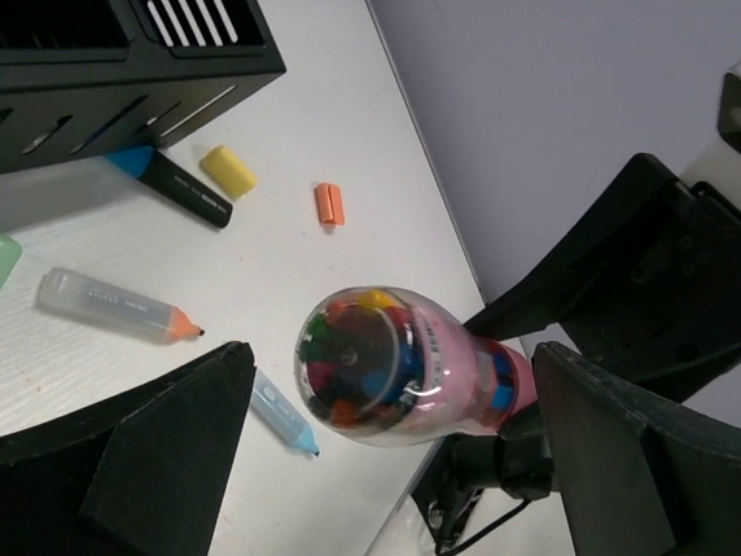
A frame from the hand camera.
To bring the yellow cap near (222, 165) toward the orange-tipped grey marker near (80, 297), should the gripper drag it rightward in the image? Format: JSON
Answer:
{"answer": "no"}
Seen from the camera, would moving rightward make the gripper's sideways miss of the orange-tipped grey marker near (80, 297) worse? Format: JSON
Answer:
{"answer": "yes"}
To line up the gripper with the yellow cap near (222, 165), which way, left or right, should the gripper be moved in the camera's view? Format: JSON
Answer:
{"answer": "left"}
